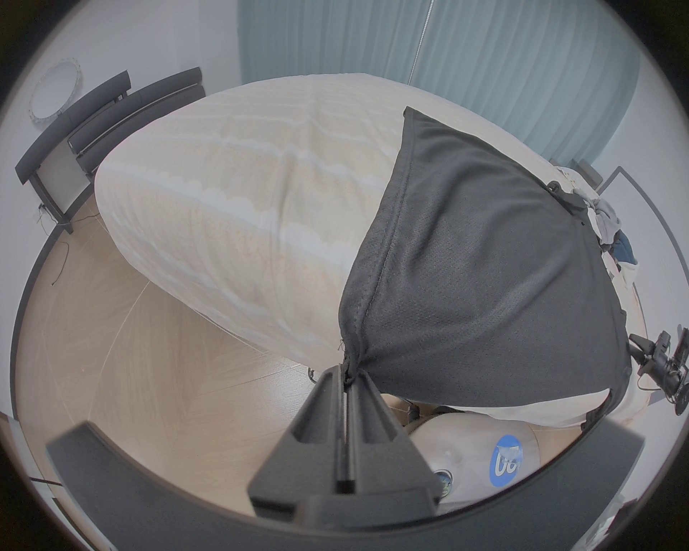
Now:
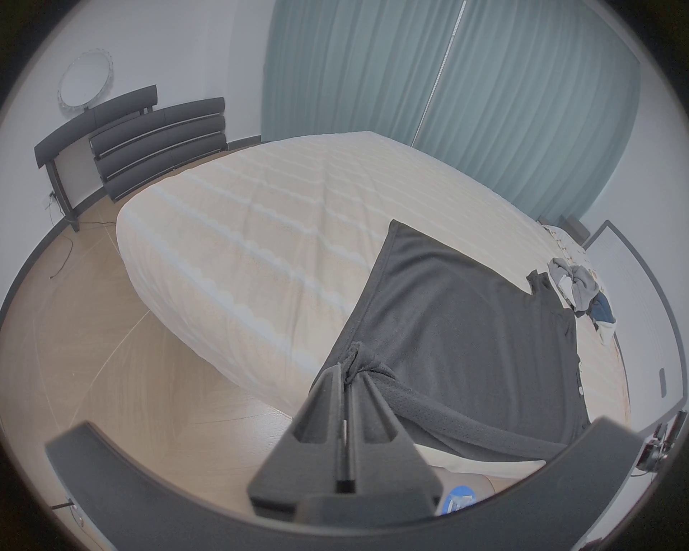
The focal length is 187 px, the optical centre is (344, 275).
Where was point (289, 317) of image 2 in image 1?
[276, 189]
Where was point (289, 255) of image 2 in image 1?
[277, 140]
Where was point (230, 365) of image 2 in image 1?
[207, 291]
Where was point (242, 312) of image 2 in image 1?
[211, 196]
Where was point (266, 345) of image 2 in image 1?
[242, 229]
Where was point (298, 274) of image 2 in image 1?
[288, 152]
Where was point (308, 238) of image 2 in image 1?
[300, 127]
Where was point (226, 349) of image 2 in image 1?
[194, 258]
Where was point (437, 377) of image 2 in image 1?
[500, 265]
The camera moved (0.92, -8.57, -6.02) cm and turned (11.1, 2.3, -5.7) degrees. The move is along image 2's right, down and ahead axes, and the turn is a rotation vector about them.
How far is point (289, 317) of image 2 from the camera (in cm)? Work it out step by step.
Same point in image 1: (276, 189)
Lens distortion: too large to triangulate
Estimated depth ≈ 19.0 cm
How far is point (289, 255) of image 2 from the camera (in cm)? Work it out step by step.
Same point in image 1: (277, 140)
Lens distortion: too large to triangulate
Estimated depth ≈ 24.1 cm
